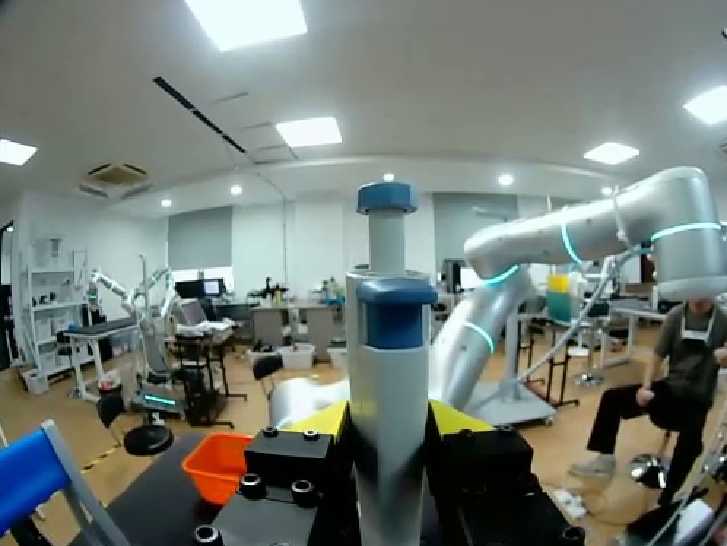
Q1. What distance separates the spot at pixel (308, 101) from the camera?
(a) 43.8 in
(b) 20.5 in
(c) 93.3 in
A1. c

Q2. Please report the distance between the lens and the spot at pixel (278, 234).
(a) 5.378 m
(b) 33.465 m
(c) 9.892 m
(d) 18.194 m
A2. a

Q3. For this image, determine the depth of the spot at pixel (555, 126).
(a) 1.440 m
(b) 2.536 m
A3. b

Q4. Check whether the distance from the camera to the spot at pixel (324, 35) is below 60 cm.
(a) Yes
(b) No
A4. b

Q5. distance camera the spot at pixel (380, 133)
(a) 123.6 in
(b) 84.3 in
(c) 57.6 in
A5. a

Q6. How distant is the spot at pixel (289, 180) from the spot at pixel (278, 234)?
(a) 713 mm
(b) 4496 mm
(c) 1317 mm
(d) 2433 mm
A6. c

